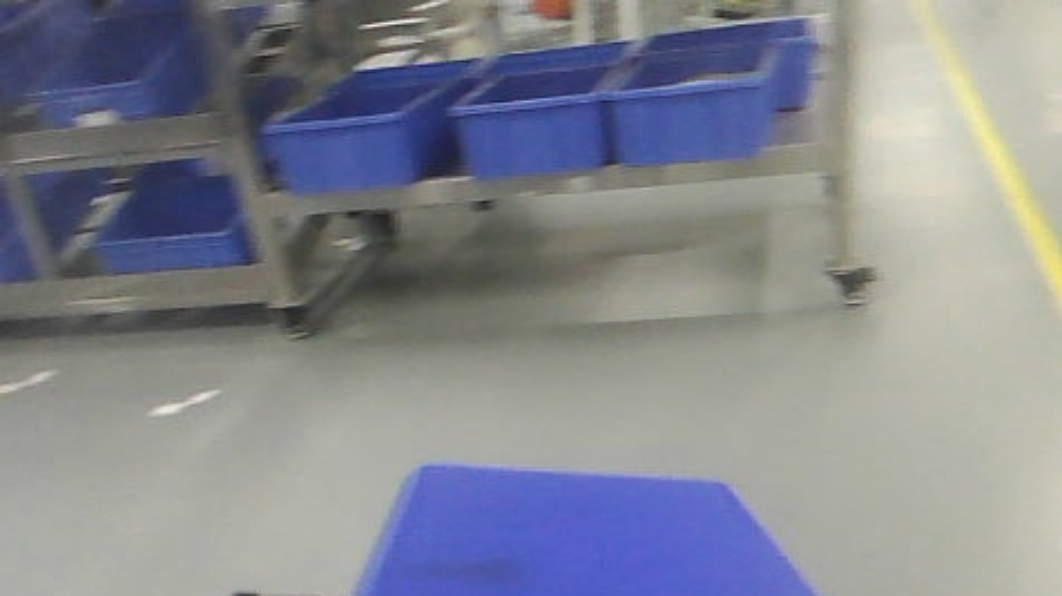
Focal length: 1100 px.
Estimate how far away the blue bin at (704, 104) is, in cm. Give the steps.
Physical span ≈ 32.3 cm
Endpoints: (609, 111), (770, 100)
Span in pixels = √((770 - 609)² + (111 - 100)²) = 161 px
Depth = focal length · physical span / span in pixels = 1100 · 32.3 / 161 = 220.7 cm
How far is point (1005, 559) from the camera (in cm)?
167.8
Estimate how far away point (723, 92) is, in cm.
222.5
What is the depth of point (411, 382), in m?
2.523
